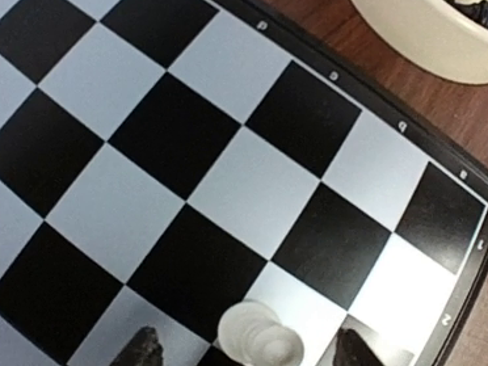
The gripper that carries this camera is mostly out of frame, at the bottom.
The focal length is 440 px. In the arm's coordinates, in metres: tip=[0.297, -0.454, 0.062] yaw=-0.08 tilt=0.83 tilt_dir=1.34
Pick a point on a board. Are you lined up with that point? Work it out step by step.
Board: at (79, 144)
Going straight down, the gripper lands at: (249, 350)
Error right in the picture: about -0.050 m
Error up in the picture: about 0.057 m
Picture right, in the arm's axes = (cos(yaw), sin(yaw)) = (cos(-0.08), sin(-0.08)) = (0.997, -0.080)
Picture up, in the arm's axes = (-sin(yaw), cos(yaw)) = (0.080, 0.997)
Move = error right * picture right + error up * picture up = -0.050 * (0.997, -0.080) + 0.057 * (0.080, 0.997) = (-0.045, 0.061) m
Target = tip + move = (0.297, -0.454) + (-0.045, 0.061) = (0.252, -0.393) m
Length of the move = sqrt((-0.045)^2 + 0.061^2) = 0.076 m
Lined up (within 0.02 m)? 0.076 >= 0.02, so no
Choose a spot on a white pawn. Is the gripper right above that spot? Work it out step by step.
White pawn: at (248, 318)
Going straight down, the gripper lands at: (249, 350)
Error right in the picture: about 0.005 m
Error up in the picture: about 0.006 m
Picture right, in the arm's axes = (cos(yaw), sin(yaw)) = (cos(-0.08), sin(-0.08)) = (0.997, -0.080)
Picture up, in the arm's axes = (-sin(yaw), cos(yaw)) = (0.080, 0.997)
Move = error right * picture right + error up * picture up = 0.005 * (0.997, -0.080) + 0.006 * (0.080, 0.997) = (0.005, 0.006) m
Target = tip + move = (0.297, -0.454) + (0.005, 0.006) = (0.302, -0.448) m
Length of the move = sqrt(0.005^2 + 0.006^2) = 0.008 m
Lined up (within 0.02 m)? 0.008 < 0.02, so yes
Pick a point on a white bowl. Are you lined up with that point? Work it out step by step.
White bowl: at (396, 3)
Going straight down, the gripper lands at: (249, 350)
Error right in the picture: about 0.063 m
Error up in the picture: about 0.121 m
Picture right, in the arm's axes = (cos(yaw), sin(yaw)) = (cos(-0.08), sin(-0.08)) = (0.997, -0.080)
Picture up, in the arm's axes = (-sin(yaw), cos(yaw)) = (0.080, 0.997)
Move = error right * picture right + error up * picture up = 0.063 * (0.997, -0.080) + 0.121 * (0.080, 0.997) = (0.072, 0.116) m
Target = tip + move = (0.297, -0.454) + (0.072, 0.116) = (0.369, -0.338) m
Length of the move = sqrt(0.072^2 + 0.116^2) = 0.137 m
Lined up (within 0.02 m)? 0.137 >= 0.02, so no
